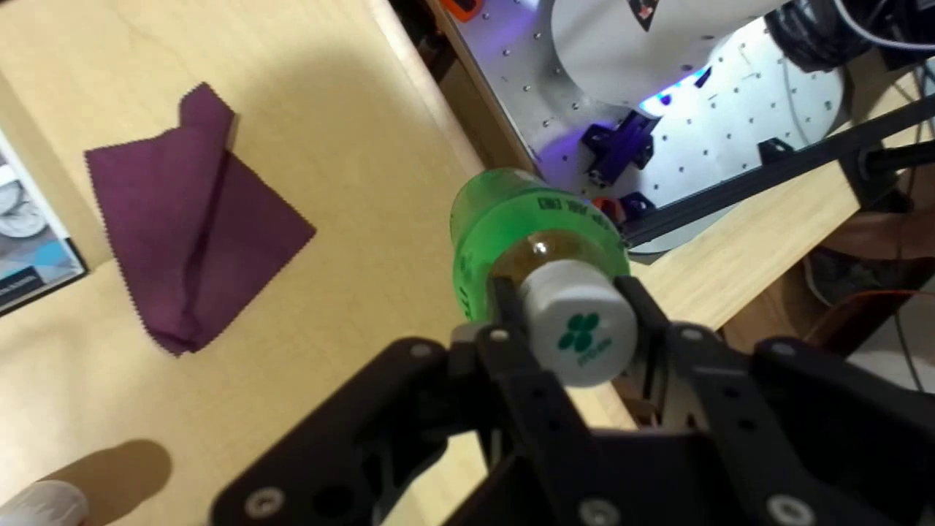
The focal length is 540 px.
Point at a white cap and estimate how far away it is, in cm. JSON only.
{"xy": [579, 313], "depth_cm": 14.3}
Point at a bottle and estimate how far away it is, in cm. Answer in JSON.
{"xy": [534, 236], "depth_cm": 17.6}
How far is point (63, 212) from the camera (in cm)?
39.7
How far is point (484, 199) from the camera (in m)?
0.21
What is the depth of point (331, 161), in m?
0.45
